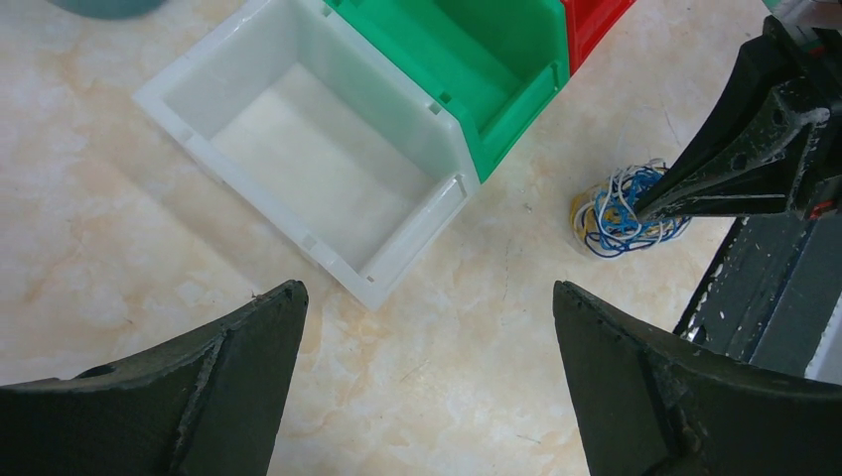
- Would a 45 cm forward shift leave the gripper's fingertips short of the red plastic bin near column 592, row 27? Yes or no?
= no
- The green plastic bin near column 481, row 50 is the target. Which way does the white bin near column 296, row 114 have to move in the image to reach it, right or left?
= right
- Horizontal direction for moving the white bin near column 296, row 114 to the red plastic bin near column 592, row 27? (left/right)
= right
- which way does the red plastic bin near column 592, row 27 move in the image to get to the white bin near column 296, row 114, up or down?
= down
